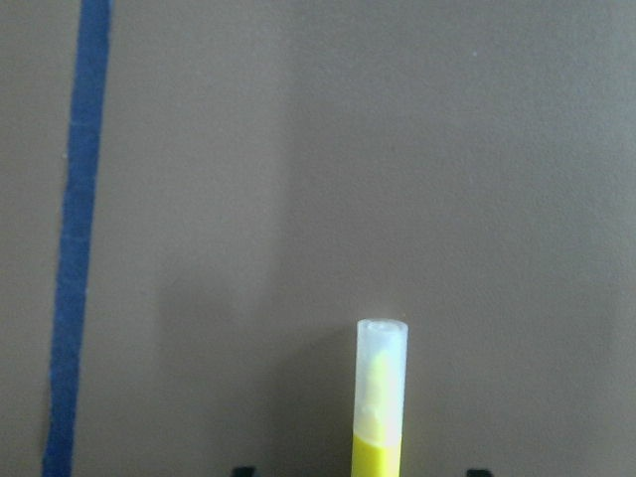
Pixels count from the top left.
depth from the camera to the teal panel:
Teal panel not visible
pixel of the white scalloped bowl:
Not found
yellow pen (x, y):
<381, 397>
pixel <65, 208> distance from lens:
14.7 cm
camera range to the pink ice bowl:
Pink ice bowl not visible
